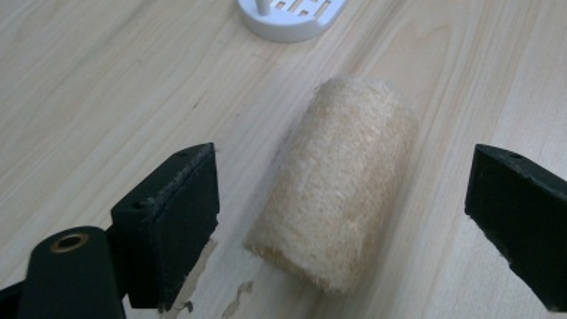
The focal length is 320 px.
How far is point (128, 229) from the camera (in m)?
0.063
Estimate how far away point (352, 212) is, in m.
0.116
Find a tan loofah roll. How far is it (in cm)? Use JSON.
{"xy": [315, 230], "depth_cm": 11.0}
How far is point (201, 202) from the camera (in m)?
0.084
